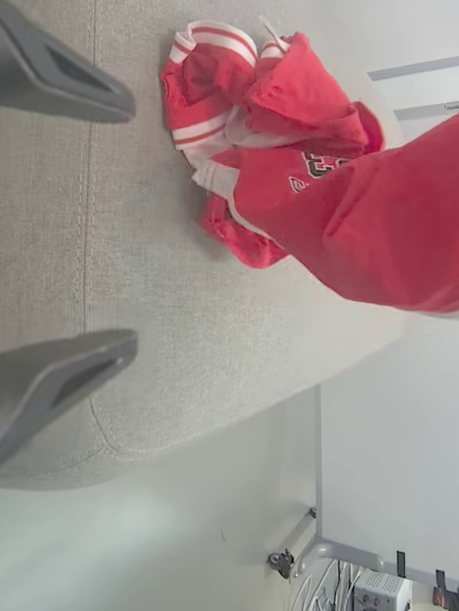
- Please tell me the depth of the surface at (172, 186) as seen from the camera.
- Seen from the camera, the surface at (172, 186) lies at a depth of 354mm.
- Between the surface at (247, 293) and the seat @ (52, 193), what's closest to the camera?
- Out of the surface at (247, 293) and the seat @ (52, 193), closest to the camera is the seat @ (52, 193).
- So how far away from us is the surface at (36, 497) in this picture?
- The distance between the lens and the surface at (36, 497) is 694mm.
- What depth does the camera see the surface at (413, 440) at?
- The camera is separated from the surface at (413, 440) by 1411mm.
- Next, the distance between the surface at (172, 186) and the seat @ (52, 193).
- The 3D distance between the surface at (172, 186) and the seat @ (52, 193) comes to 82mm.
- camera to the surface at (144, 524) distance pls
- The estimated depth of the surface at (144, 524) from the camera is 910mm.
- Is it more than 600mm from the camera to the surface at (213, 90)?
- Nope.
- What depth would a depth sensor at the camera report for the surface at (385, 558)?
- The distance from the camera to the surface at (385, 558) comes out to 1452mm.
